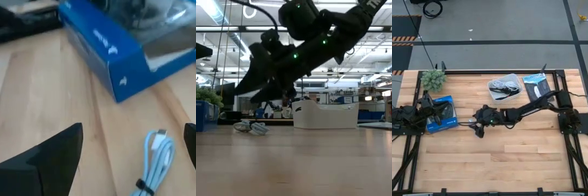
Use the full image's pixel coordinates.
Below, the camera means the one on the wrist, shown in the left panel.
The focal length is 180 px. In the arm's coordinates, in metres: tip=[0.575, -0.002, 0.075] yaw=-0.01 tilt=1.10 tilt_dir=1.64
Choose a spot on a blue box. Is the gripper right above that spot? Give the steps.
Blue box: at (148, 37)
Where the gripper would land: (141, 170)
Gap right in the picture ≈ 0.020 m
Gap up in the picture ≈ 0.119 m
Picture right, in the arm's axes = (cos(yaw), sin(yaw)) = (cos(-0.01), sin(-0.01)) = (1.000, -0.010)
Picture up, in the arm's axes = (-sin(yaw), cos(yaw)) = (0.010, 1.000)
Move = gap right * picture right + gap up * picture up = 0.020 * (1.000, -0.010) + 0.119 * (0.010, 1.000) = (0.021, 0.119) m
Target = tip + move = (0.575, -0.002) + (0.021, 0.119) = (0.596, 0.117) m
Length of the move = sqrt(0.021^2 + 0.119^2) = 0.121 m
Lined up (within 0.02 m)? 0.121 >= 0.02, so no
